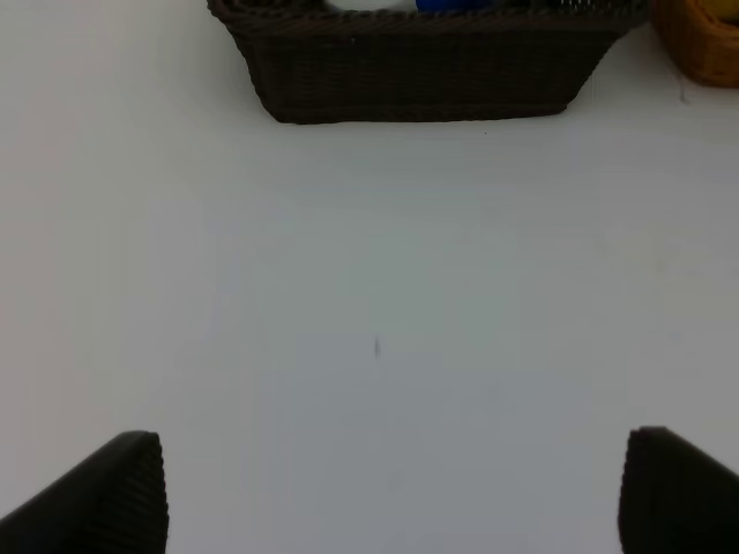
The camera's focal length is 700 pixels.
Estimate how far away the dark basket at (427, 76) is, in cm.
49.9
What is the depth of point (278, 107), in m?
0.52
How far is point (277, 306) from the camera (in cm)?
44.0
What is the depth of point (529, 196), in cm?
51.0
